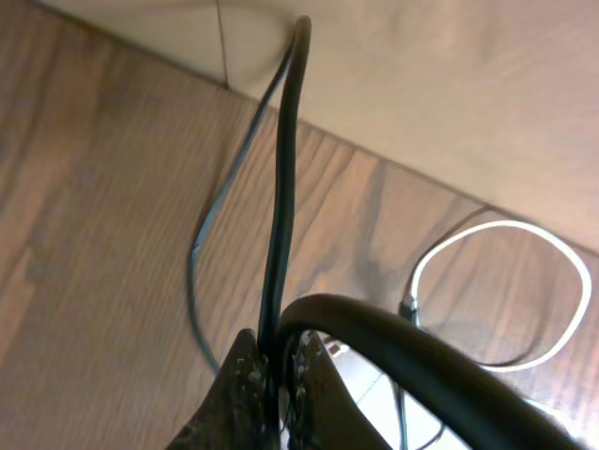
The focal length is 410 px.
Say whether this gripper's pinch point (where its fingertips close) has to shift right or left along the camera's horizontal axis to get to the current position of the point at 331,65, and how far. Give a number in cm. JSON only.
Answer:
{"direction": "right", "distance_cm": 2.3}

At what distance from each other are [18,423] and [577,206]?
14.98 inches

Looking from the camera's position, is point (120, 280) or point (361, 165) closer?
point (120, 280)

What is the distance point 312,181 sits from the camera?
0.945 feet

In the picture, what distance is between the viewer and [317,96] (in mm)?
244

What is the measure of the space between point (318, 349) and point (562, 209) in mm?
246

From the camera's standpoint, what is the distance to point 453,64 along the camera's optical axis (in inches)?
6.63

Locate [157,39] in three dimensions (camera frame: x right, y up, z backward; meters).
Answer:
(-0.091, 0.119, -0.253)

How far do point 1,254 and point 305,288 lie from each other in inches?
8.18

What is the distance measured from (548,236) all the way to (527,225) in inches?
0.72

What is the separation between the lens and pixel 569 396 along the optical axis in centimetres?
30.6

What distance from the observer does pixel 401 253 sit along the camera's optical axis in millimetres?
294

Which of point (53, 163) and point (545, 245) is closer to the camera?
point (53, 163)

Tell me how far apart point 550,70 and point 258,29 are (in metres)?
0.126

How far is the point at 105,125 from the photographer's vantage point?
0.888 feet

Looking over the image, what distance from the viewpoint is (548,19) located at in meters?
0.130

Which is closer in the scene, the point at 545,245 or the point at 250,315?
the point at 250,315

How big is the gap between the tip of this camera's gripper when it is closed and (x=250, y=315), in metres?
0.187

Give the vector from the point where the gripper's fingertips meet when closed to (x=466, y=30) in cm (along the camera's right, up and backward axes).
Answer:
(6.7, 10.4, -5.3)

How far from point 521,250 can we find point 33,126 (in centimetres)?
35.7

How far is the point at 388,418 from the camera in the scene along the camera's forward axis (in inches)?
11.31

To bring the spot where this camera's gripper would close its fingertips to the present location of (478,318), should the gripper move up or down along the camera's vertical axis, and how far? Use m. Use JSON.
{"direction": "down", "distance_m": 0.032}

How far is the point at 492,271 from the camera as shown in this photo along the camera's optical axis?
302 millimetres

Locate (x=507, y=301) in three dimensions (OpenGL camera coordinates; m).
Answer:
(0.149, -0.055, -0.303)

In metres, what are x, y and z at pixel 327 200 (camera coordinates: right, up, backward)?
(0.019, 0.017, -0.289)
